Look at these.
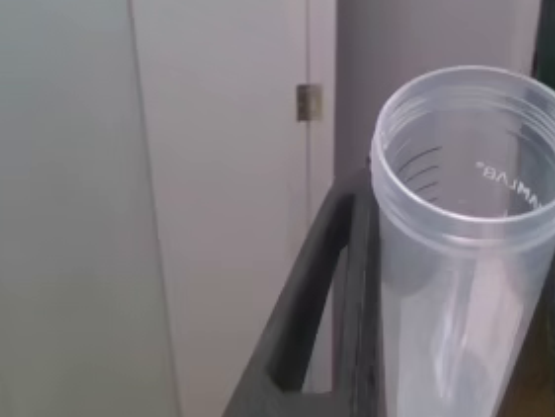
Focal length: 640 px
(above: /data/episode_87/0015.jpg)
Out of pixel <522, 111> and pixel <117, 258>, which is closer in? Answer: Pixel <522, 111>.
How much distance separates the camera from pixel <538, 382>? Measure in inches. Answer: About 59 in.
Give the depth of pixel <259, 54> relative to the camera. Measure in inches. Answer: About 31 in.
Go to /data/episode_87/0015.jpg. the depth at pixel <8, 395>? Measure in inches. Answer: About 53 in.
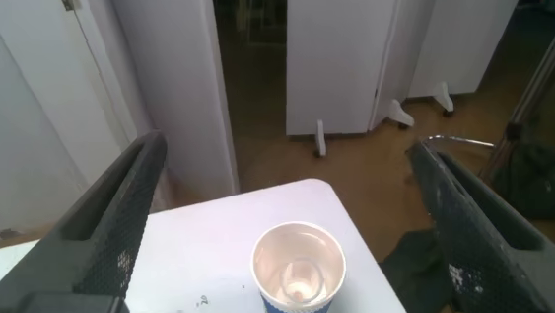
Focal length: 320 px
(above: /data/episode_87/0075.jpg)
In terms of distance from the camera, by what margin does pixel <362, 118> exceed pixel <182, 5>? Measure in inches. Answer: About 28 in.
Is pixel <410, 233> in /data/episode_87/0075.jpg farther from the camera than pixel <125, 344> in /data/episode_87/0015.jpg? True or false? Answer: False.
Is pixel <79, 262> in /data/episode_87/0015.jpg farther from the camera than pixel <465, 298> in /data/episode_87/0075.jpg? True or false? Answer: True.
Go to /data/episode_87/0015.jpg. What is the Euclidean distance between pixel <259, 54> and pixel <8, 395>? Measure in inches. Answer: About 36 in.
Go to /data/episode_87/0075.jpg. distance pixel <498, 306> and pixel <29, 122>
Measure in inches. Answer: About 49 in.
